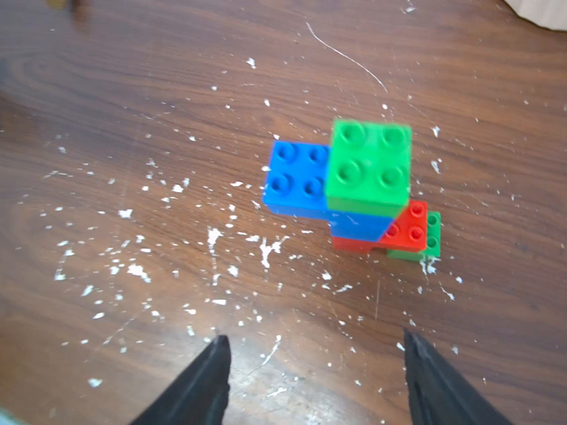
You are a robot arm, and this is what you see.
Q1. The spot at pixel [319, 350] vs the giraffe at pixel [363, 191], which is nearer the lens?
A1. The giraffe at pixel [363, 191]

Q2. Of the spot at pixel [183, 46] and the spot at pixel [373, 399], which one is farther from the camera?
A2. The spot at pixel [183, 46]

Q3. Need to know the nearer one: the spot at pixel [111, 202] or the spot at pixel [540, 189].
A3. The spot at pixel [540, 189]

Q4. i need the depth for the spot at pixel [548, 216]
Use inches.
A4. 7.2 inches

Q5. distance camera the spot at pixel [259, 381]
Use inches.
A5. 8.2 inches

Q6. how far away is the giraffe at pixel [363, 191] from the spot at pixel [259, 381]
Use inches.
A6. 7.5 inches

